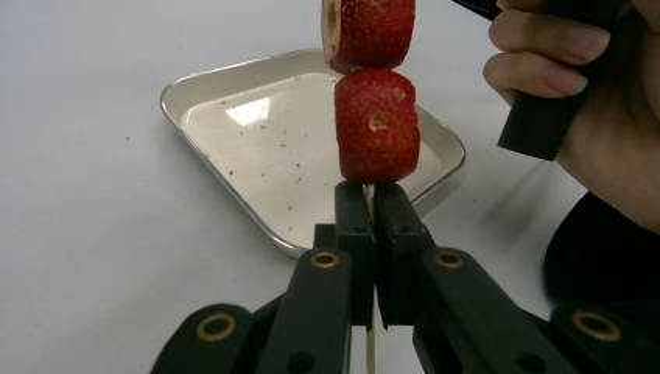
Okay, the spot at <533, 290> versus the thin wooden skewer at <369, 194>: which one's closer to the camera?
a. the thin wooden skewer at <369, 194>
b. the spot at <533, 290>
a
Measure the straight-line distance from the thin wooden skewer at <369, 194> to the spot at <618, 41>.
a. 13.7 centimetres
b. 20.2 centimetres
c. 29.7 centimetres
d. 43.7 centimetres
a
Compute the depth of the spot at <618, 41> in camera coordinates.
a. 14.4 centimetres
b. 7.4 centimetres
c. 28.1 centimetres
a
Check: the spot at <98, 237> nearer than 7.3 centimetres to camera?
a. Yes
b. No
b
